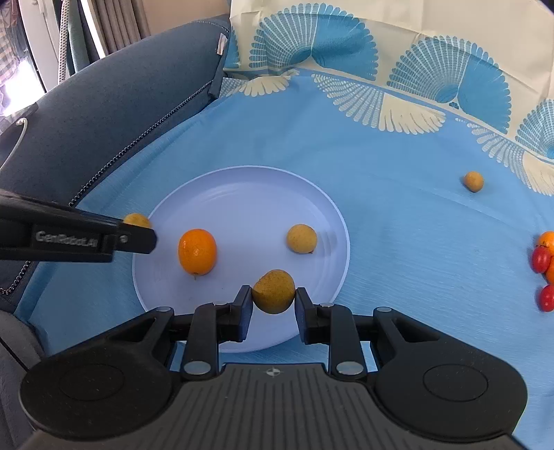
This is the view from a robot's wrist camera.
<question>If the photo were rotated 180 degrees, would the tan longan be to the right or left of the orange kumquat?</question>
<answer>left</answer>
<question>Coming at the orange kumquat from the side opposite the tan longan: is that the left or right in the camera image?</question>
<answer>left</answer>
